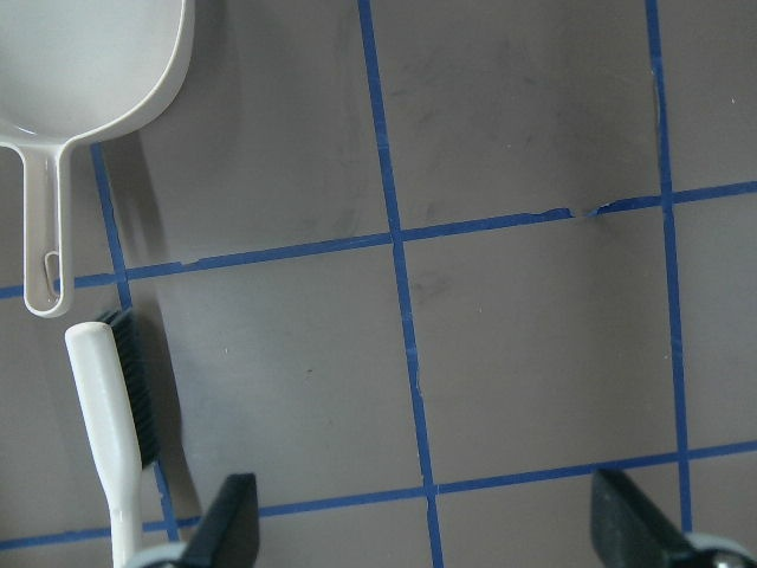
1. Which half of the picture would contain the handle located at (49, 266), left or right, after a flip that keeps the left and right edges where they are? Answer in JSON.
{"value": "left"}
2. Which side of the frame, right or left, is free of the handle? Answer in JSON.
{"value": "right"}
